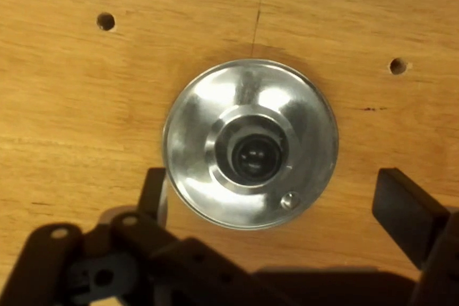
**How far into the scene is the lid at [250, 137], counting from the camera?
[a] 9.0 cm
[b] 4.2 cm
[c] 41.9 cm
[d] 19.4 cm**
[d] 19.4 cm

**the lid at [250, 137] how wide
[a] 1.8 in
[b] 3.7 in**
[b] 3.7 in

